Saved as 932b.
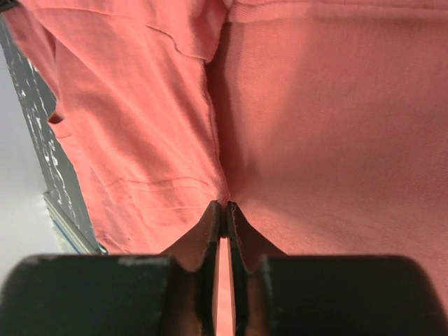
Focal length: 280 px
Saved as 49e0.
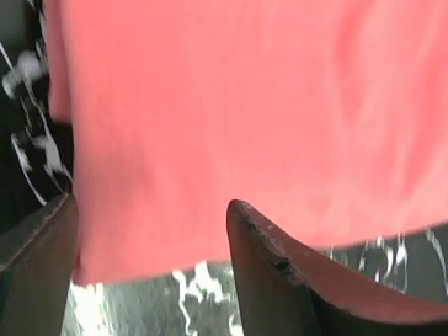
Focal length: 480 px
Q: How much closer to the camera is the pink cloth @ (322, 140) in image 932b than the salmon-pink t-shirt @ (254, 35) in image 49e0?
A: 4 in
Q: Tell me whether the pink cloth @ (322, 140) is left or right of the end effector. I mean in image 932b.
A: right
